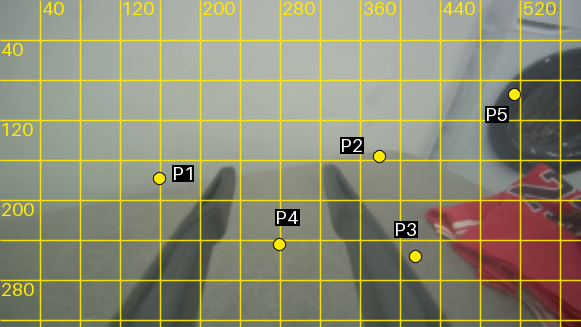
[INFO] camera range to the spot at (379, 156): 55.2 cm.
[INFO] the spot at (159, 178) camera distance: 51.5 cm.
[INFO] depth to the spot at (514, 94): 77.3 cm.
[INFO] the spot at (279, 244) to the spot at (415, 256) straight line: 16.7 cm.
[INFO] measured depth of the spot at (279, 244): 26.7 cm.
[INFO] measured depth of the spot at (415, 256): 26.9 cm.
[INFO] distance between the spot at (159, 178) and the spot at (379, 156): 52.9 cm.
